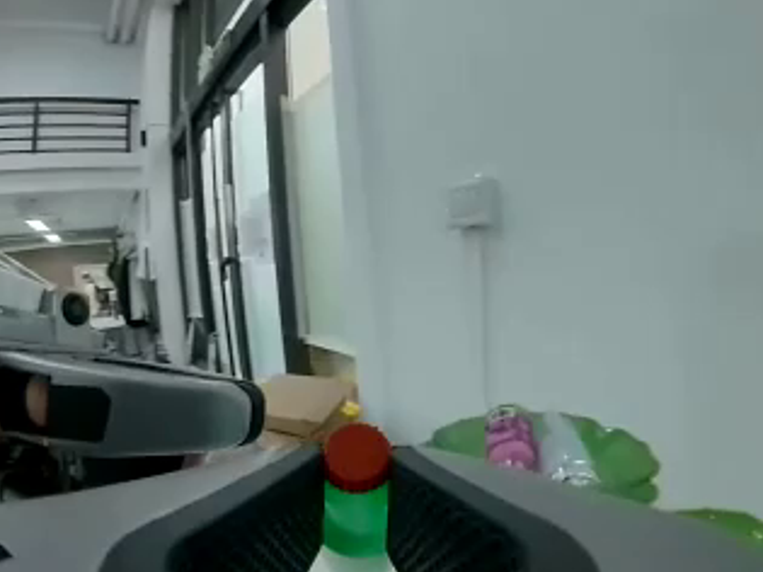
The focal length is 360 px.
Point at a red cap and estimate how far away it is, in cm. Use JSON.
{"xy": [354, 452], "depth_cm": 10.2}
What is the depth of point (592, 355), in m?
0.50
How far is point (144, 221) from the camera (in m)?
4.05
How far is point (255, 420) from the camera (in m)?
0.13
